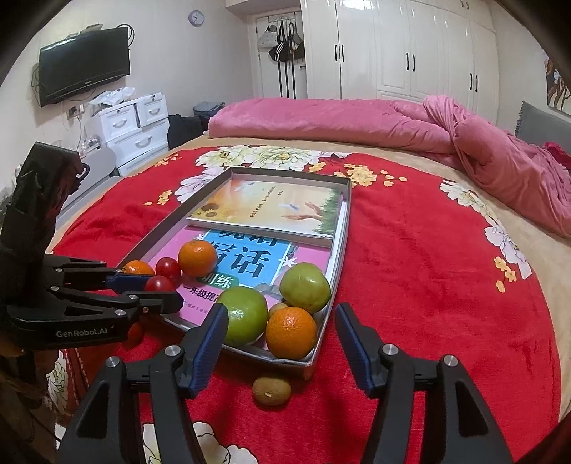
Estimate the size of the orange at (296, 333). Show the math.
True span ≈ 3.4 cm
Opposite edges: (265, 329), (316, 336)
Span in pixels = √((316 − 265)² + (336 − 329)²) = 51 px
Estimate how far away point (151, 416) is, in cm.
11.3
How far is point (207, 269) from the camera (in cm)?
21.0
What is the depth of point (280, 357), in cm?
13.2
